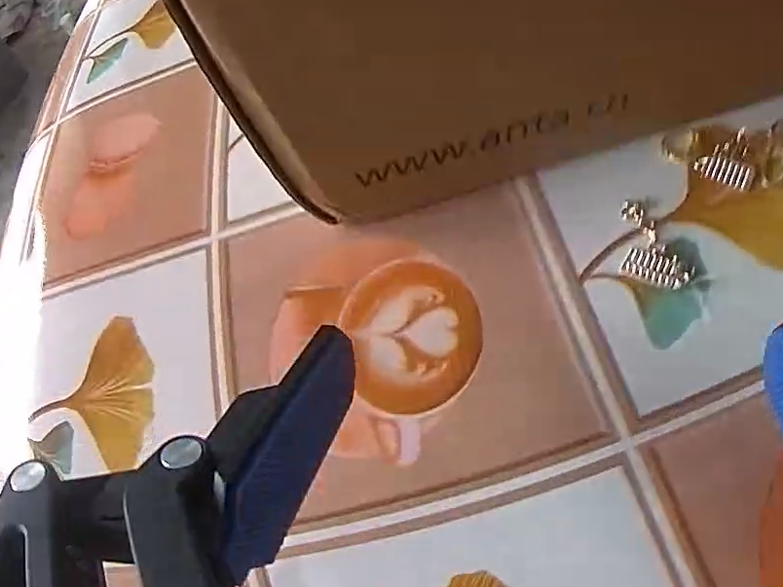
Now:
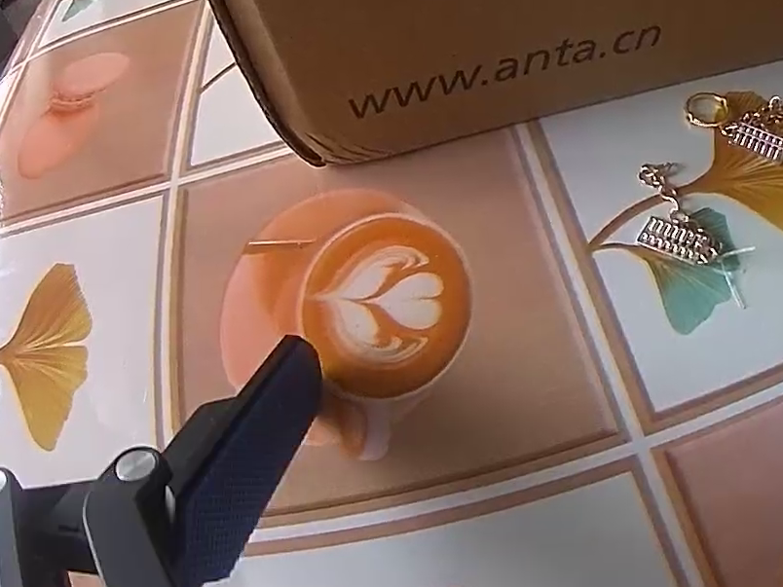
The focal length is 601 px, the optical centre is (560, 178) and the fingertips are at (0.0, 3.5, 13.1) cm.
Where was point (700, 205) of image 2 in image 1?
[675, 235]
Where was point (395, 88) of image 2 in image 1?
[394, 161]
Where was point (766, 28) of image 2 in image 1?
[734, 71]
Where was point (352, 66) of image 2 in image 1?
[354, 148]
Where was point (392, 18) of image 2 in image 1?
[387, 110]
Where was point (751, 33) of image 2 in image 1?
[728, 81]
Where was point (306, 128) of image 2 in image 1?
[321, 198]
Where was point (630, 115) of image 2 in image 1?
[616, 158]
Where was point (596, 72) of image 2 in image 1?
[574, 132]
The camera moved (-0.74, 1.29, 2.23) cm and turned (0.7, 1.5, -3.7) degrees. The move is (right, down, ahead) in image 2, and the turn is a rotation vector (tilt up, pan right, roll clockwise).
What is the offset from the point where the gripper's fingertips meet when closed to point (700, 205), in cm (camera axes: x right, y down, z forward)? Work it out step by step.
Match in image 1: (675, 235)
Lens distortion: small
With the camera's turn undone = (675, 235) rotated by (-0.7, -1.5, 3.7) degrees = (655, 249)
Disparity in x = 655 - 700 = -45 px
Pixels from centre = 655 - 560 = 95 px
Depth = (focal length · move right - pixels from centre · move ahead) / disparity = (601 · (-0.74) - 95 · 2.23) / (-45) = (-444.74 - 211.85) / (-45) = -656.59 / (-45) = 14.6 cm
Right of the camera = (x - centre x) · depth / focal length = (700 - 560) · 14.6 / 601 = 3.4 cm
Down from the camera = (y - centre y) · depth / focal length = (205 - 178) · 14.6 / 601 = 0.7 cm
Offset = (right, down, depth) - fingertips = (3.4, 0.7, 14.6) - (0.0, 3.5, 13.1) = (3.4, -2.8, 1.5) cm
Would closing now pinch that exact spot? no
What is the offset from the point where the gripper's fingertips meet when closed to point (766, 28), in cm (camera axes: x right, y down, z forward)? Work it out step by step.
Match in image 1: (734, 71)
Lens distortion: too large to triangulate
Depth by eye ≈ 15.7 cm
Right of the camera ≈ 5.7 cm
Down from the camera ≈ -4.2 cm
Offset = (right, down, depth) - fingertips = (5.7, -4.2, 15.7) - (0.0, 3.5, 13.1) = (5.7, -7.7, 2.6) cm
Would closing now pinch that exact spot? no
